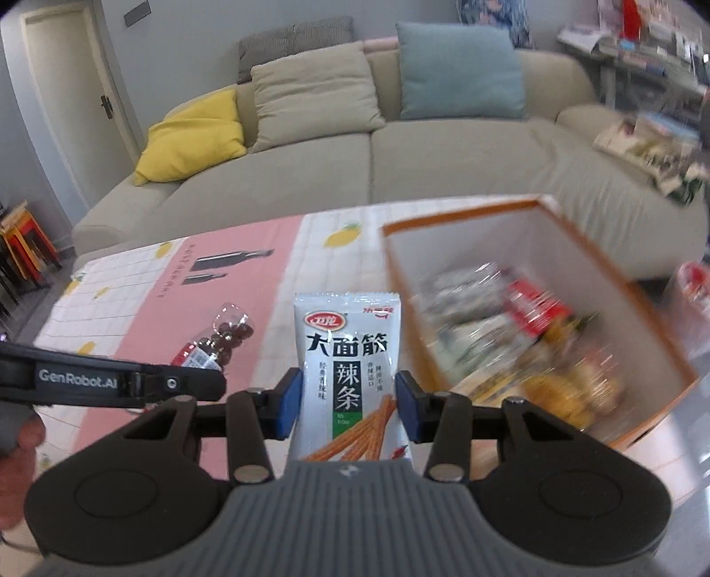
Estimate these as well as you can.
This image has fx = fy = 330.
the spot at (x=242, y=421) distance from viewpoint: 7.6 centimetres
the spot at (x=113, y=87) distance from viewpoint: 200.9 centimetres
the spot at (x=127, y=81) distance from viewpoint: 122.9 centimetres
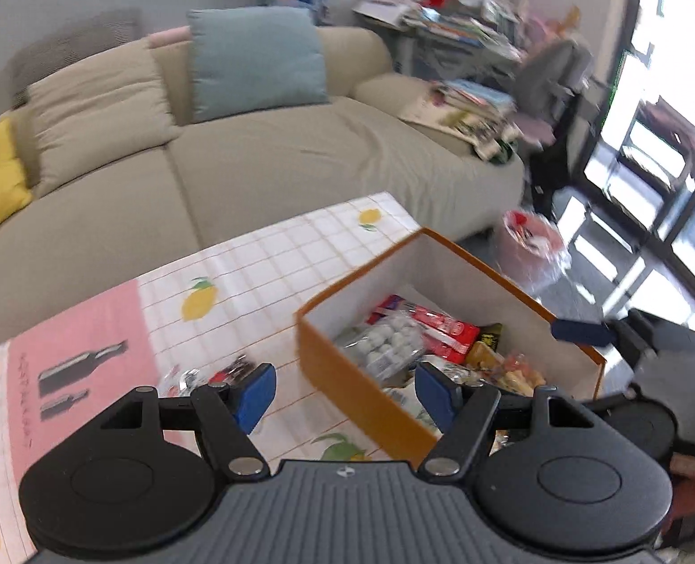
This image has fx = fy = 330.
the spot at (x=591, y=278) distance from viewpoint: 155.9 centimetres
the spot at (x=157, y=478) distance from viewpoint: 4.9 centimetres
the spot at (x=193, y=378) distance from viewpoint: 37.4 centimetres
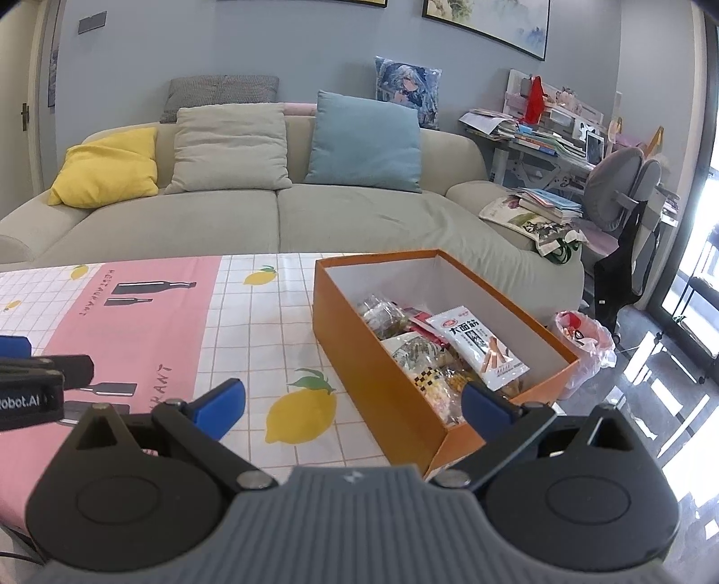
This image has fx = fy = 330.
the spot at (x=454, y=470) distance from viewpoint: 5.9 centimetres
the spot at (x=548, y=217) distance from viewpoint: 103.4 centimetres
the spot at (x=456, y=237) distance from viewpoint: 94.0 centimetres
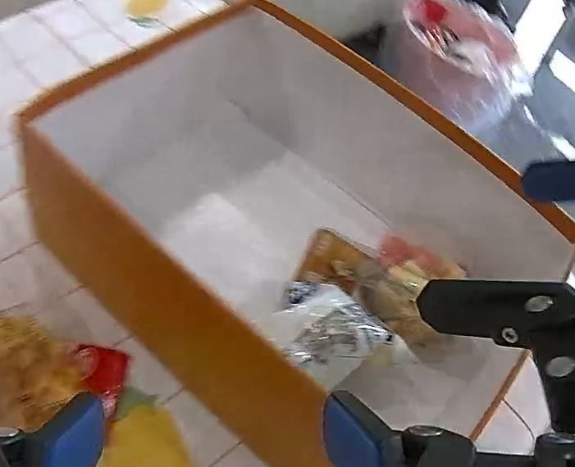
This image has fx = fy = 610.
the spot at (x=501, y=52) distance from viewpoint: 107.3 centimetres
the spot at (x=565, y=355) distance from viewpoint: 15.7 centimetres
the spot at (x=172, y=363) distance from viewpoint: 36.2 centimetres
